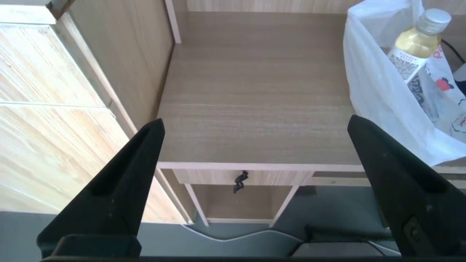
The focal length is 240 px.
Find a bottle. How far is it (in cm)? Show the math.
Position in the image: (415, 47)
Edges: (406, 30), (433, 53)
Size in pixels = sqrt((433 - 406)**2 + (53 - 30)**2) = 35 px
Real size ~ 5.7 cm
Depth = focal length * real size / size in pixels = 240 * 5.7 / 35 = 39.1 cm
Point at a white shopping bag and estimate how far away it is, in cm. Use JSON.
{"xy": [386, 102], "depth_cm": 39.8}
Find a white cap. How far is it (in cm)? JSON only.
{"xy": [434, 20], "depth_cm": 36.4}
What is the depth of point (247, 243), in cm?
102.4
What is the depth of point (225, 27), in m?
0.642
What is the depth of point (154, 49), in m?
0.491
